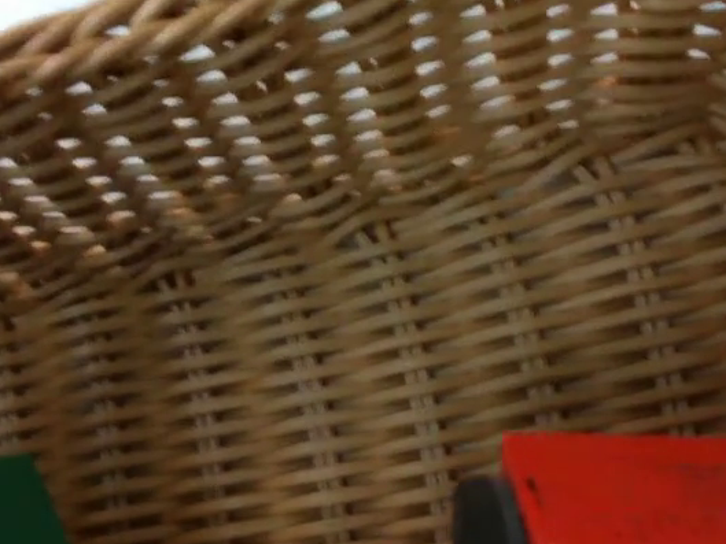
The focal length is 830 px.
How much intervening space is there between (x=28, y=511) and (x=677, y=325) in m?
0.124

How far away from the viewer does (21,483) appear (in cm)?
14.1

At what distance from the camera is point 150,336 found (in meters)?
0.192

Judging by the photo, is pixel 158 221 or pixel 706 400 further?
pixel 158 221

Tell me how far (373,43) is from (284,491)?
93 mm

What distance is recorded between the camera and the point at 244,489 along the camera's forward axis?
0.179 meters

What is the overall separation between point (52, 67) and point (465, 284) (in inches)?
3.53

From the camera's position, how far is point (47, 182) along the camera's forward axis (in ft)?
0.565

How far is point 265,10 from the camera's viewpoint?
14.7cm

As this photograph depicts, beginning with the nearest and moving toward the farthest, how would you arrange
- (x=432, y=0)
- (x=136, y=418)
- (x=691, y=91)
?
(x=432, y=0) → (x=691, y=91) → (x=136, y=418)

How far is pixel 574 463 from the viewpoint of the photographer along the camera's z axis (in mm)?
108

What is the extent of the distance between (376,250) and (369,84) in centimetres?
3.9

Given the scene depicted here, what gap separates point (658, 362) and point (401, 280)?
0.180ft

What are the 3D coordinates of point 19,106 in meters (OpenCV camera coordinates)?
(-0.063, -0.030, 0.157)

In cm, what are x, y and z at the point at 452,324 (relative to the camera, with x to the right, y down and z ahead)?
(1.9, 1.1, 17.6)

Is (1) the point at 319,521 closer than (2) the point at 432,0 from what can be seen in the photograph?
No

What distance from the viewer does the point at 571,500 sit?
0.102m

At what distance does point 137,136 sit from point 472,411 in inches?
3.39

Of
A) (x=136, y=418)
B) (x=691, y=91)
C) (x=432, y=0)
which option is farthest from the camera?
(x=136, y=418)

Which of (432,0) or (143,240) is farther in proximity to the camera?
(143,240)

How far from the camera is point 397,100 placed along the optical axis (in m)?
0.163

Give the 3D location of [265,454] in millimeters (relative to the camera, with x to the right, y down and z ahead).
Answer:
(-21, 39, 178)

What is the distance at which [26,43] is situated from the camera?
15.5 centimetres
